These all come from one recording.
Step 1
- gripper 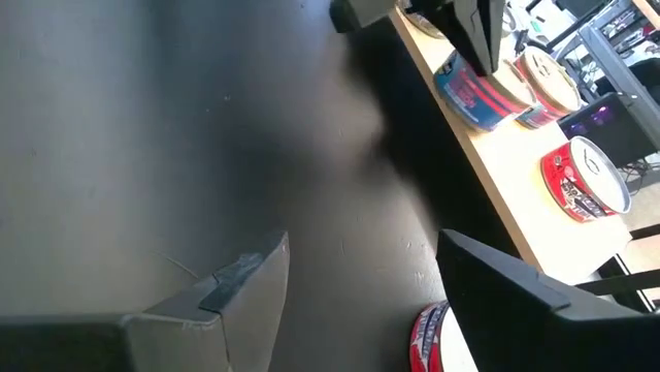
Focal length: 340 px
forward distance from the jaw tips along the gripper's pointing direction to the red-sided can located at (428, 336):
7.2 cm
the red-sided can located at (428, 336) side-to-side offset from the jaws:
4.8 cm to the right
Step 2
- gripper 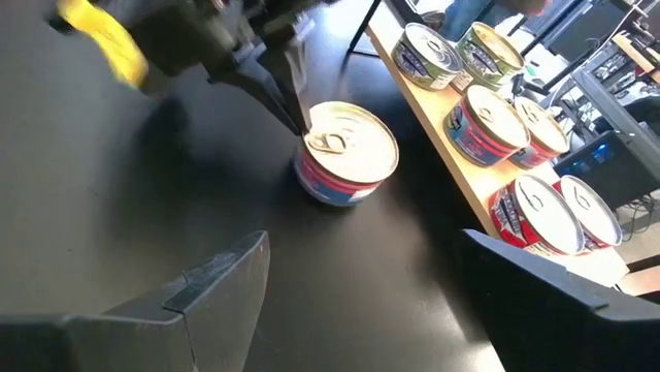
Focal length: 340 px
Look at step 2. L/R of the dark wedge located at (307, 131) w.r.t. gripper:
left
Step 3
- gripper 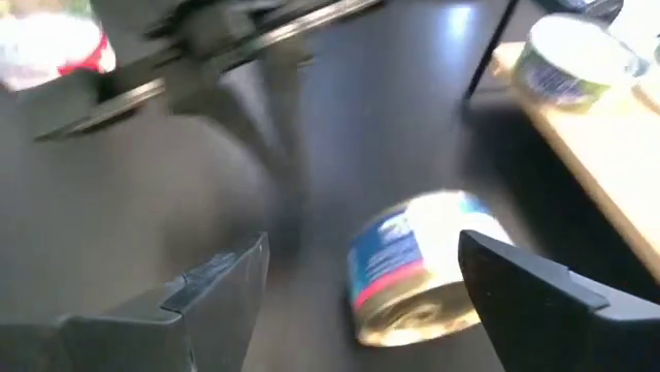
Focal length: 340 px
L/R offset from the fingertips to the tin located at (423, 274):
2.5 cm to the right
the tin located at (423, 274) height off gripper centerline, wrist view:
2.7 cm down
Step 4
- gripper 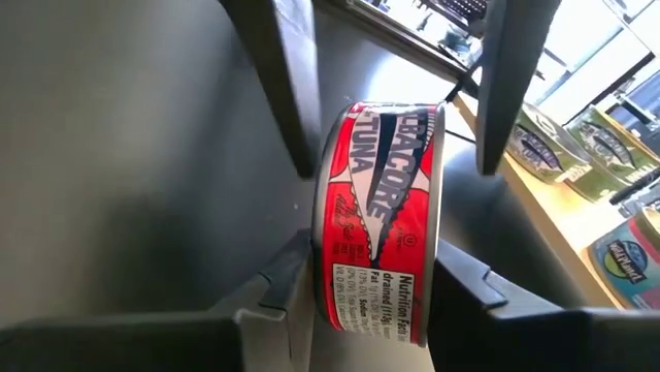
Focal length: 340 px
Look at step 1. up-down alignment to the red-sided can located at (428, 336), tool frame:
11.0 cm down
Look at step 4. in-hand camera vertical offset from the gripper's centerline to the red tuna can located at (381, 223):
1.8 cm up
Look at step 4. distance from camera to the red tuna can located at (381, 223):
8.4 cm
